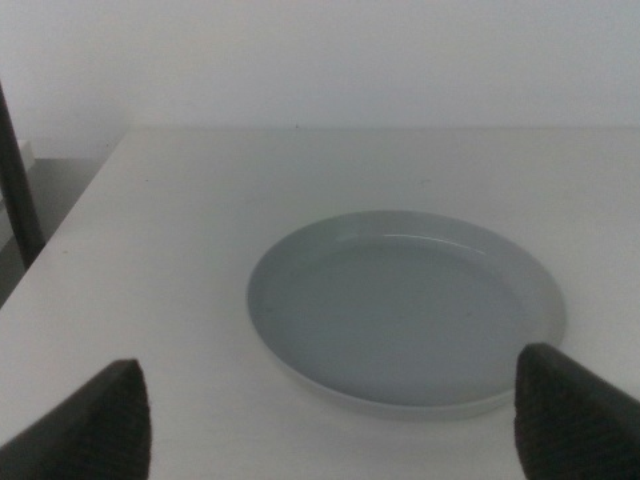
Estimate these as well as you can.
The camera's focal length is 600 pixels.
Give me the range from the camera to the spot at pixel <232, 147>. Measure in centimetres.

It's roughly 60.7cm from the lens.

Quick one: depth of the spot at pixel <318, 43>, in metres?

About 0.590m.

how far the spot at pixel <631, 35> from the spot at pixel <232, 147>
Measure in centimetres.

Roughly 39.7cm.

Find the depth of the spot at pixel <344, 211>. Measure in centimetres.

It's 49.3cm away.

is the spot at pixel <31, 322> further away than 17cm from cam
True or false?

True.

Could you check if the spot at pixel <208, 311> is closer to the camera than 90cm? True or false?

True.

